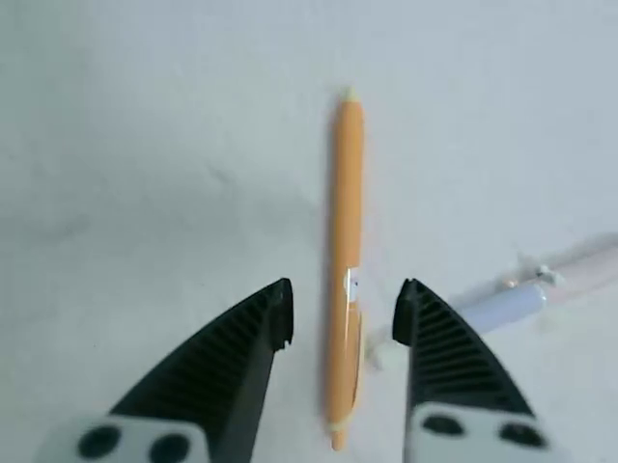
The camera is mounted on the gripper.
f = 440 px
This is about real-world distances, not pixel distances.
1. The point at (208,208) from the point at (70,229), distance? Reply in plain English.
About 5.9 centimeters apart.
2. Hey, which is nearer the camera, the point at (438,429) or the point at (70,229)? Reply in plain English.
The nearer one is the point at (438,429).
3. Distance of the point at (352,353) from the lens? Reply in plain English.
Roughly 19.3 centimeters from the viewpoint.
4. Estimate the distance from the camera to the point at (444,146). Reply in plain English.
17.8 centimeters from the camera.
5. Length of the straight line joining the point at (438,429) and the point at (352,353)? Reply in plain English.
They're about 11.6 centimeters apart.
6. How far back from the lens is the point at (231,77)? Reply in plain English.
The depth is 17.5 centimeters.
7. Compute the depth of the point at (208,208) in camera coordinates. Reply in plain English.
The point at (208,208) sits about 18.2 centimeters away.
